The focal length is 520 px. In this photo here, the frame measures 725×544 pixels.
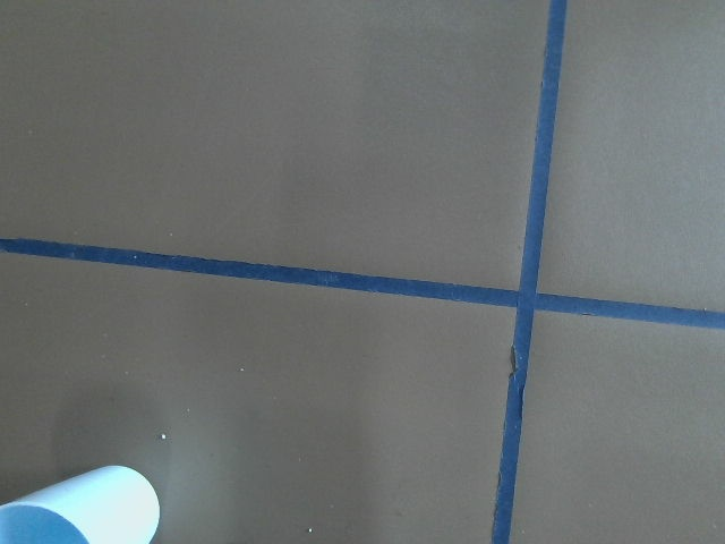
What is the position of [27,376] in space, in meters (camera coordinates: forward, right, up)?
(0.336, -0.217, -0.069)

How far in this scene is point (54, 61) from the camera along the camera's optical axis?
1.107ft

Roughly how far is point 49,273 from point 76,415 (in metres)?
0.092

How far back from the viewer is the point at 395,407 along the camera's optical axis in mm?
320

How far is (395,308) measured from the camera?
32.1 cm

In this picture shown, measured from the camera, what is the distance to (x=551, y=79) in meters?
0.315

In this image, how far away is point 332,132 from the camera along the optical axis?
12.78 inches

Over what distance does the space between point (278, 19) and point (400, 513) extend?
1.032ft

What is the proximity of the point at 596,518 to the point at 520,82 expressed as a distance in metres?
0.266

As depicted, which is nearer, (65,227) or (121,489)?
(121,489)

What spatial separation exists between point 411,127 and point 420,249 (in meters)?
0.075

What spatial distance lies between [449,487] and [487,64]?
0.848 ft

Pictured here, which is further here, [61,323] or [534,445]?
[61,323]

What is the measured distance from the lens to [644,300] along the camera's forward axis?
1.020 ft

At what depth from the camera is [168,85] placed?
13.07 inches

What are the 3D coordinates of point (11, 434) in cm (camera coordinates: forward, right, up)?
(33.7, -22.7, -10.6)

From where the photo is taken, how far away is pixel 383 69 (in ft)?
1.059

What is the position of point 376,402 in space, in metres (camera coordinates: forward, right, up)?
(0.321, 0.008, -0.081)

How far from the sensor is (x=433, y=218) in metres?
0.320

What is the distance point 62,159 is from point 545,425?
1.132ft

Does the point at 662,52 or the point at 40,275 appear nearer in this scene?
the point at 662,52
